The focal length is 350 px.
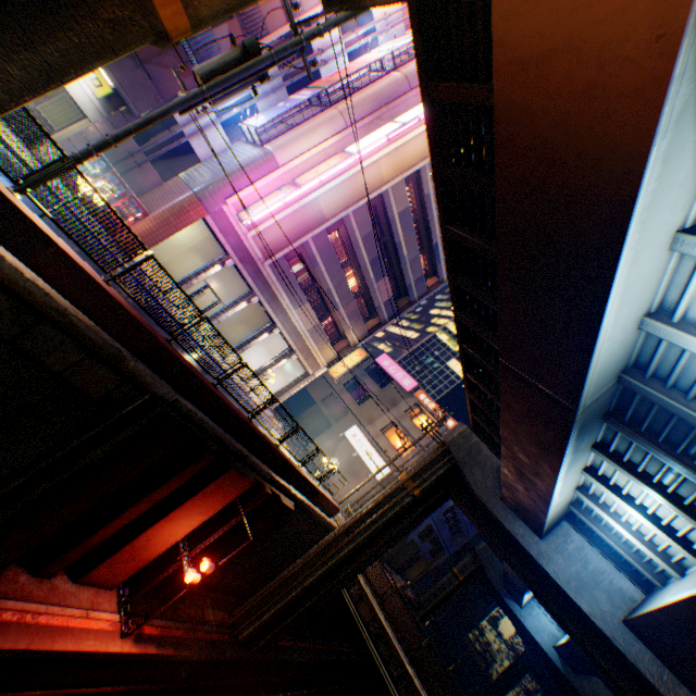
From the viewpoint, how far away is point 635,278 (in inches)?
206

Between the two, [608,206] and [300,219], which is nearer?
[608,206]

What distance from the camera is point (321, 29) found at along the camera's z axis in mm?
8188

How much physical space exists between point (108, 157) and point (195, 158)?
521 centimetres

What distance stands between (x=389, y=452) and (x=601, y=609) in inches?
799

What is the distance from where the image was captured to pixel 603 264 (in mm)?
4883

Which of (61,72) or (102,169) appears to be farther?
(102,169)

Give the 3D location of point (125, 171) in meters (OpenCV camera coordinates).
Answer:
(-12.19, -9.69, 19.08)

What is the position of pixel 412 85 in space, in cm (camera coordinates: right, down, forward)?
(371, -1505, 1994)

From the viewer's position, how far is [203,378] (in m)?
11.0

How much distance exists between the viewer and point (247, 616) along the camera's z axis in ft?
55.9

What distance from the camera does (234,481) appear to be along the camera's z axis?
41.0 feet

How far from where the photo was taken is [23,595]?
959 cm

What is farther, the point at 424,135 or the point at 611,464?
the point at 424,135

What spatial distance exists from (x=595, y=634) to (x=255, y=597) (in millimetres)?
14854

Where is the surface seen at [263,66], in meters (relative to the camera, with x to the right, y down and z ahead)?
(-1.94, -6.48, 8.02)

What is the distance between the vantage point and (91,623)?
424 inches

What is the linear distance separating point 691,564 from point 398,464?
22.5 meters

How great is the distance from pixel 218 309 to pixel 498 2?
2802 cm

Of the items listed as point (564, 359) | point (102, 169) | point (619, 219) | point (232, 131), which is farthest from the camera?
point (232, 131)

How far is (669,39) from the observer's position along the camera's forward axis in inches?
121

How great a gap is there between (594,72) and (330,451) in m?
33.8

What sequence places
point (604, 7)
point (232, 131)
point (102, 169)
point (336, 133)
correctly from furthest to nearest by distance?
point (232, 131)
point (336, 133)
point (102, 169)
point (604, 7)
